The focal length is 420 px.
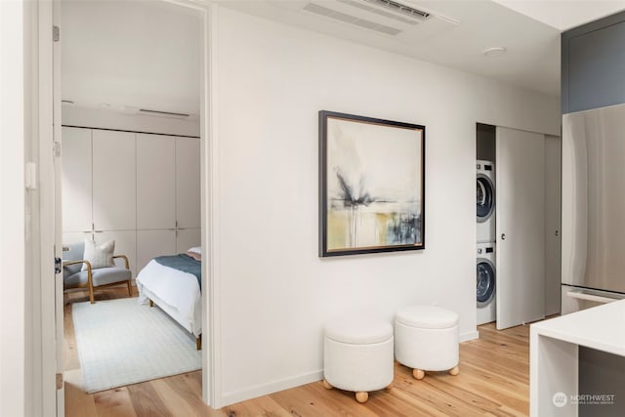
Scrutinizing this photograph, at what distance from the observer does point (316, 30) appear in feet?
9.36

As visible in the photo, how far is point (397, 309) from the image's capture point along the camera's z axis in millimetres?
3229

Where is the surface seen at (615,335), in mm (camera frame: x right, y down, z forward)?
(810, 339, 1112)

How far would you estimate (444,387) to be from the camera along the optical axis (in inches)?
110

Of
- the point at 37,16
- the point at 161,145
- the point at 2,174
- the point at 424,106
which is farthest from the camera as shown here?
the point at 161,145

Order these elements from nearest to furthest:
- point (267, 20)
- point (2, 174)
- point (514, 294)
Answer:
1. point (2, 174)
2. point (267, 20)
3. point (514, 294)

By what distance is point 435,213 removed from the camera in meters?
3.54

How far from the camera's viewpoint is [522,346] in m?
3.60

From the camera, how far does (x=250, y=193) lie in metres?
2.62

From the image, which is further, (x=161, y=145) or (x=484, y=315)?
(x=161, y=145)

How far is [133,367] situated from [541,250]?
4.05 m

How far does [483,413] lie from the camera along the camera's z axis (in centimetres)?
241

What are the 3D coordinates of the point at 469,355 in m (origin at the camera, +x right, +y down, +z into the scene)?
(1.27, 1.19, 3.36)

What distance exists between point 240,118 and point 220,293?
3.54 ft

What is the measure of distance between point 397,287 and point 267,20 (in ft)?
7.12

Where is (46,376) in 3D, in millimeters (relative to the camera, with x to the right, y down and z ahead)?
(-1209, 763, 1893)

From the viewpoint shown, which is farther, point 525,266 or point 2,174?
point 525,266

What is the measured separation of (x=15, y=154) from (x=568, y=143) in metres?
3.08

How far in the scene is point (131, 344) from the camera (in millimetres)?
3625

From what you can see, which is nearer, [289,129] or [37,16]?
[37,16]

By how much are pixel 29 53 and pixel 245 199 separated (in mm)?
1431

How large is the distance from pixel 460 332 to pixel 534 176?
1.88 m

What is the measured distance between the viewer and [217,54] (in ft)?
8.16
